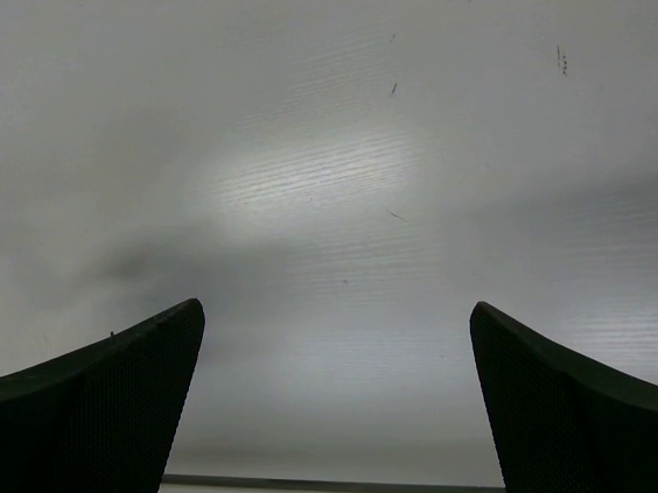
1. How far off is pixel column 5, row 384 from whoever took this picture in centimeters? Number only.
8.5
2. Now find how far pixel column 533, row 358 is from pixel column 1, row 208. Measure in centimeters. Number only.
58.4
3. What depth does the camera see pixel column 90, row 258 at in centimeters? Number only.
48.5
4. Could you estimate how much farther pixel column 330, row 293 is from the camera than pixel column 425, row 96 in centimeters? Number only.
5.7
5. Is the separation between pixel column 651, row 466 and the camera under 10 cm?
Yep
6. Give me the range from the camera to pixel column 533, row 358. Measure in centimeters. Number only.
9.5
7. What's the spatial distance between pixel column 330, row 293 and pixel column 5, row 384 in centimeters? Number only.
32.1
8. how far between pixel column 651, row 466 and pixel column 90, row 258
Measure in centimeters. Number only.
51.7
